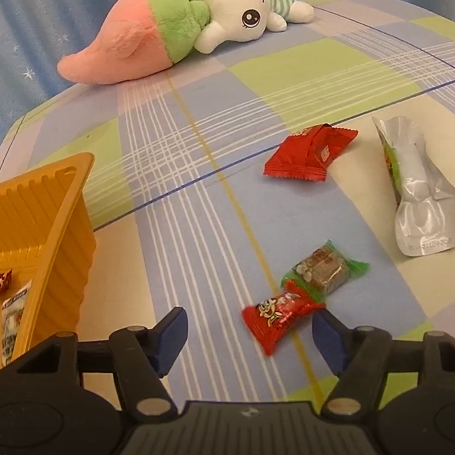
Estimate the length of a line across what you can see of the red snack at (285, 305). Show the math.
Physical span ≈ 3.6 cm
Opposite edges: (254, 335), (303, 289)
Apparent span = √((303 - 254)² + (335 - 289)²) = 67 px
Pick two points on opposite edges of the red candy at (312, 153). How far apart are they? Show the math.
Physical span ≈ 3.6 cm
Opposite edges: (288, 136), (328, 165)
Apparent span = √((328 - 288)² + (165 - 136)²) = 49 px
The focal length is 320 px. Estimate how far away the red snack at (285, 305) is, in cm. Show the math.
Distance from the camera = focal length × physical span / apparent span = 320 × 3.6 / 67 = 17.2 cm
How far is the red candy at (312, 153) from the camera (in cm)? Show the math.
Distance from the camera = focal length × physical span / apparent span = 320 × 3.6 / 49 = 23.5 cm
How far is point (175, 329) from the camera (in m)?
0.12
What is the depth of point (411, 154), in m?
0.20
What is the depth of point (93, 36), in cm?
52.5
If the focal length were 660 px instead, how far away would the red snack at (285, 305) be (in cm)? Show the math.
Distance from the camera = focal length × physical span / apparent span = 660 × 3.6 / 67 = 35.5 cm
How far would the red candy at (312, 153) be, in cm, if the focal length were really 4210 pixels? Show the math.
Distance from the camera = focal length × physical span / apparent span = 4210 × 3.6 / 49 = 309.3 cm
